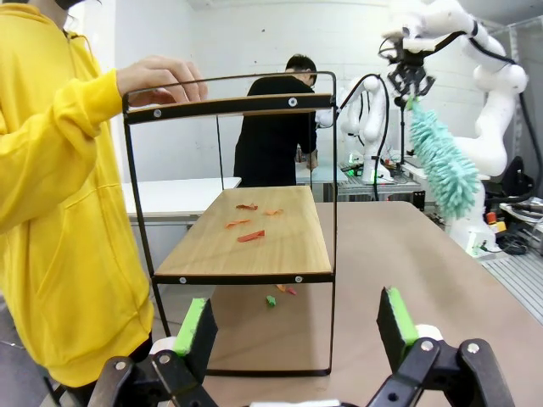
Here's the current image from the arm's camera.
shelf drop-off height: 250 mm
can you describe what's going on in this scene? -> a person in a yellow hoodie has a hand on a small wood and black metal shelf with colourful scraps on it. a white robot arm on the right holds a fluffy teal duster. another person in black and more robot equipment are in the background.
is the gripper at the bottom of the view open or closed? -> it's open, with a wide gap between the two fingers.
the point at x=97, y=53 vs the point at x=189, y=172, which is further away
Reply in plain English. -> It would be the point at x=189, y=172.
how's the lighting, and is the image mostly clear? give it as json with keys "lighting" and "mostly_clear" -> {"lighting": "bright", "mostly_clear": true}
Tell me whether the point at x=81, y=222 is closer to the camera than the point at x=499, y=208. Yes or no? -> yes
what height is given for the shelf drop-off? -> the shelf drop-off height is given as 250 mm.
